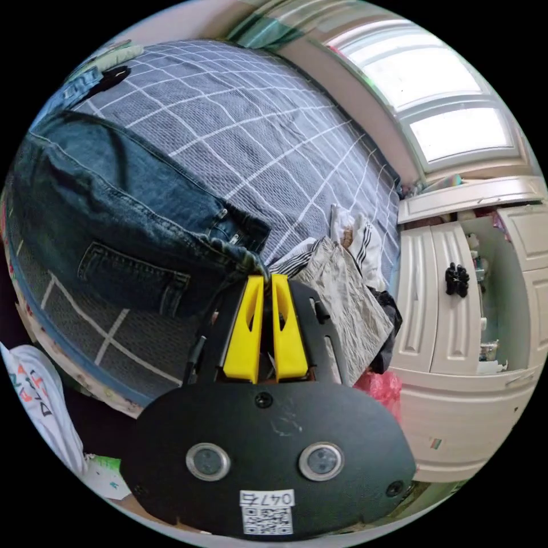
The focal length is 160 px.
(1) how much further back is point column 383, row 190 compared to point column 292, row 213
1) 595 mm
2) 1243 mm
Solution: 1
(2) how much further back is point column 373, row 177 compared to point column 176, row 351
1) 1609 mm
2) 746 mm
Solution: 2
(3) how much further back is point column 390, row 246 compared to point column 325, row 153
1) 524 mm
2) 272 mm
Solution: 2
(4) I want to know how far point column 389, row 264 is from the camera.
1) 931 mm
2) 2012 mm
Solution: 1
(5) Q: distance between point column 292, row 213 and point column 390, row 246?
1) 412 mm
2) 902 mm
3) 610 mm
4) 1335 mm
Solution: 2
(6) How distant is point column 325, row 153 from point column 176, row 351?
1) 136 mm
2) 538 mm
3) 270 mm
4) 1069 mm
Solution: 4
